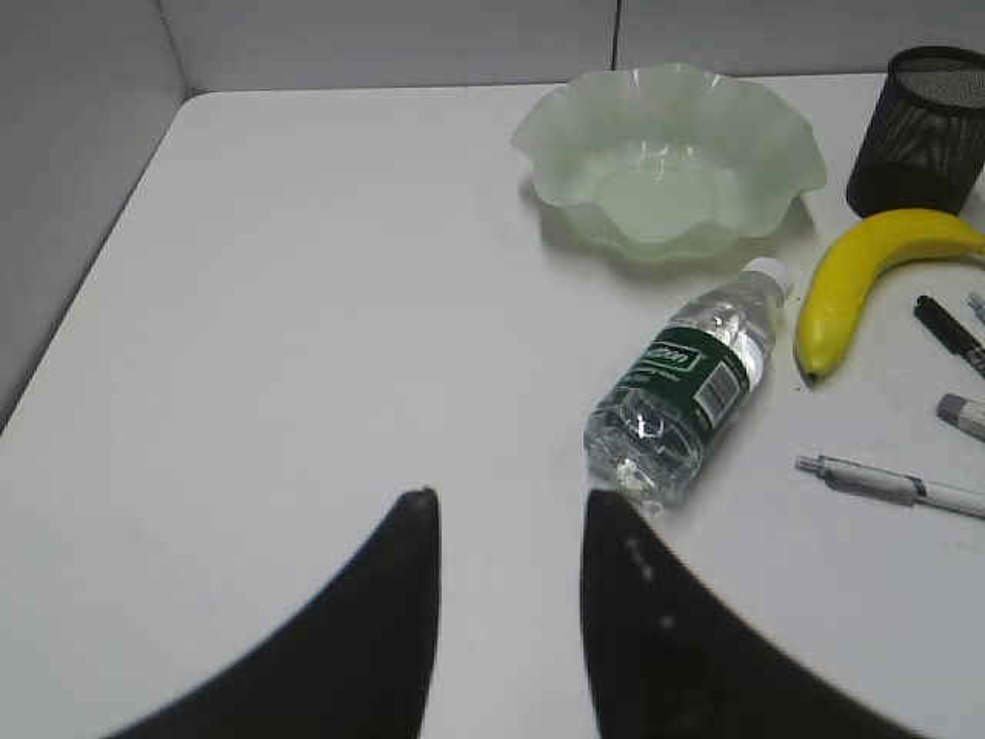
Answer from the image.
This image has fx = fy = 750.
What about the grey-ended eraser seen at 964,414, within 30 inches of the jaw tips?

Yes.

Where does the white-and-grey click pen seen at 894,484 sit laterally compared with the fingertips? Answer in inches. Round it. Count right as positive.

+8

How far in front of the end effector tip, along its axis, is the white-and-grey click pen seen at 894,484? Answer in inches. Round it.

10

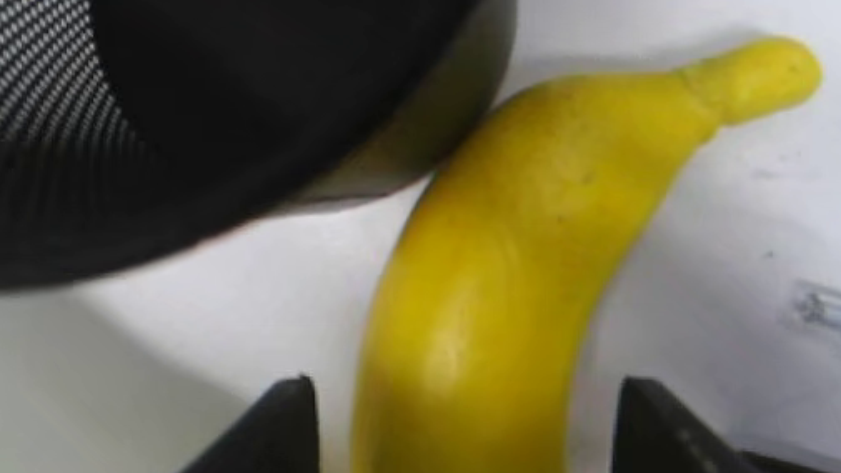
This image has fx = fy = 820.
What about the banana seen at 498,315, within 2 inches of the jaw tips?

Yes.

Where does the pen holder seen at 165,30 sit laterally compared with the fingertips? Answer in inches. Round it. Use signs: + is right.

-2

How far in front of the end effector tip, along its axis, is the pen holder seen at 165,30? Answer in inches. Round it.

2

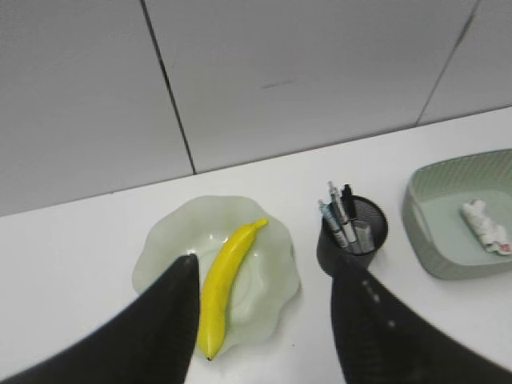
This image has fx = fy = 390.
What about the banana seen at 228,281, within 9 inches of the jaw tips?

No.

